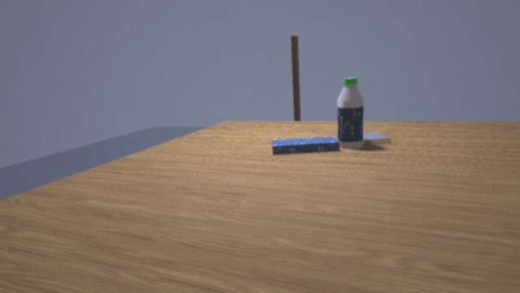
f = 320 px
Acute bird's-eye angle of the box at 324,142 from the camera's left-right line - 1°
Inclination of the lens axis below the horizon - 13°
